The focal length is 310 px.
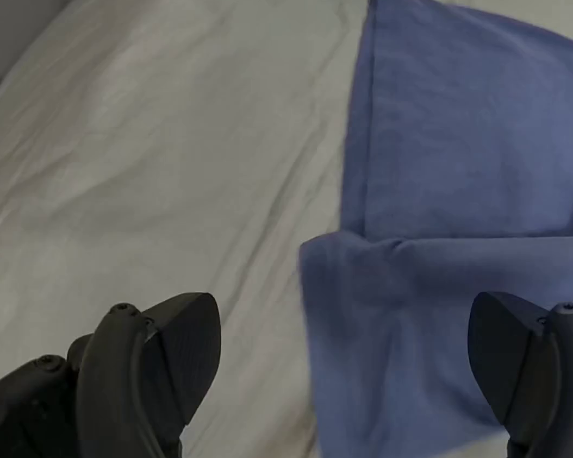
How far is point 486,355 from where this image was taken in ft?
0.27

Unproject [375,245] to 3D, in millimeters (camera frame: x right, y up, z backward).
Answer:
(49, -10, -167)

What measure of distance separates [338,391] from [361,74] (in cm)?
21.2

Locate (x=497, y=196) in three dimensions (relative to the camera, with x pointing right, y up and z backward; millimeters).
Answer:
(135, 16, -167)

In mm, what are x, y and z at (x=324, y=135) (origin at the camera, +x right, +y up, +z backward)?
(24, 61, -194)

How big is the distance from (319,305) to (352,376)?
0.138ft

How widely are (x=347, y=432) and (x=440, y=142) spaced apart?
0.607 feet

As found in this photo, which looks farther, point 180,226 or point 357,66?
point 357,66

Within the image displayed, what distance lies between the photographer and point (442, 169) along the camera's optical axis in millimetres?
177

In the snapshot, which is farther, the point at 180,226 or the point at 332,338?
the point at 180,226

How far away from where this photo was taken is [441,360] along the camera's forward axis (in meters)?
0.15

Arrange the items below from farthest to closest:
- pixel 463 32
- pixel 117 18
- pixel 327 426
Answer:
pixel 117 18 > pixel 463 32 > pixel 327 426

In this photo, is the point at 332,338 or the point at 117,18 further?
the point at 117,18

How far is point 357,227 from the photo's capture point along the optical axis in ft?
0.57

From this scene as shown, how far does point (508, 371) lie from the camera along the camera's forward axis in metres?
0.07

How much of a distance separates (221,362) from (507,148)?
230 millimetres

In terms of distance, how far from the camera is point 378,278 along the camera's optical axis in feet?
0.53

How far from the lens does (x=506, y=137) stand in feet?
0.58

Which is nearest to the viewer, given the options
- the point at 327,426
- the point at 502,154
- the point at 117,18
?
the point at 327,426

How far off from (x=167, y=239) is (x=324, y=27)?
214mm

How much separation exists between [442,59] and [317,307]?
21.4cm

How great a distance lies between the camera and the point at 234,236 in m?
0.18

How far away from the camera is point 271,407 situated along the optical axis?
15.0 centimetres
